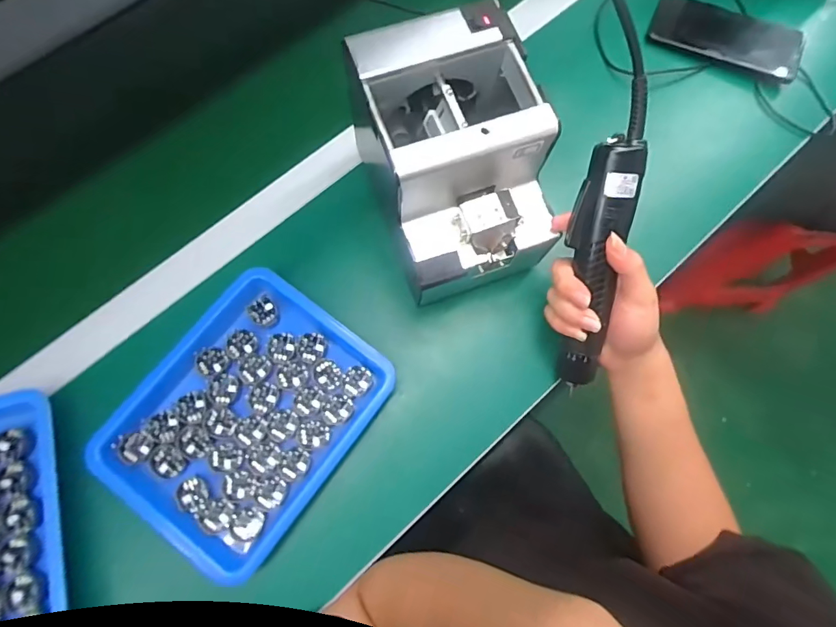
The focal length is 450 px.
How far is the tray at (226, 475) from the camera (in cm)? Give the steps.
Edges: (338, 321), (156, 531)
True span: about 24.1 cm
Span in the image = sqrt((338 - 156)^2 + (531 - 321)^2) = 278 px
Depth = focal length * true span / span in the image = 450 * 24.1 / 278 = 39.0 cm
